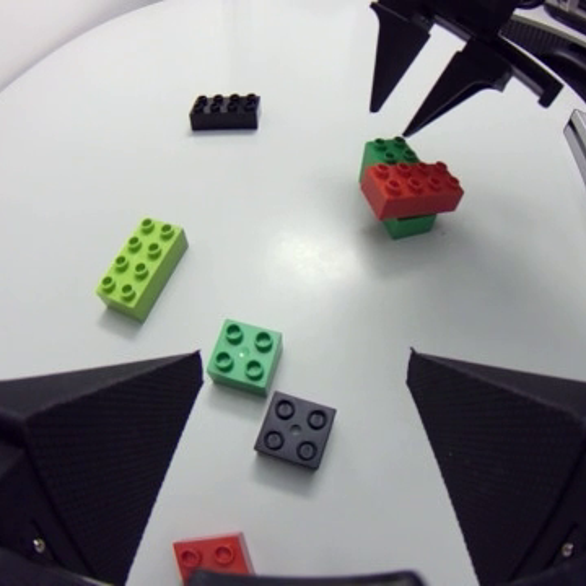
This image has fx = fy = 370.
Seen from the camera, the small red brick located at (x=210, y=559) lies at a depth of 0.122 meters.
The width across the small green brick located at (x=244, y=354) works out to 0.033 meters.
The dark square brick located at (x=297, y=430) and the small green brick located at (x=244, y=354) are 0.046 meters apart.
